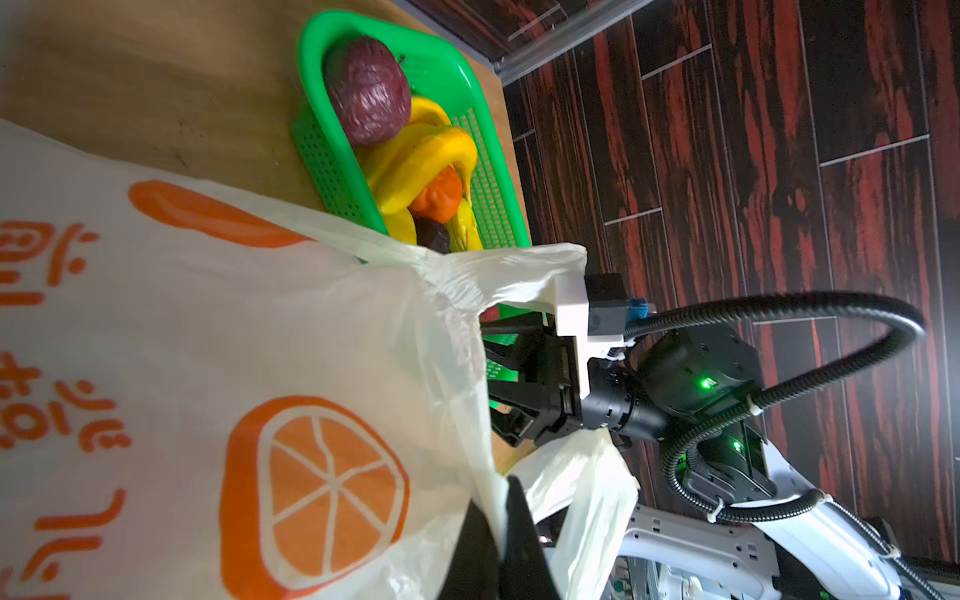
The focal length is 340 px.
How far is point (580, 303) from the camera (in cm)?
21.2
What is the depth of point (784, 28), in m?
0.514
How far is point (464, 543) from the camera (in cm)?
6.7
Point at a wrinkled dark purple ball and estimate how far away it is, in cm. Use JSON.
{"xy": [366, 99], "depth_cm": 26.8}
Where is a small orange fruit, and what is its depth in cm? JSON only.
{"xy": [435, 195], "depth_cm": 39.3}
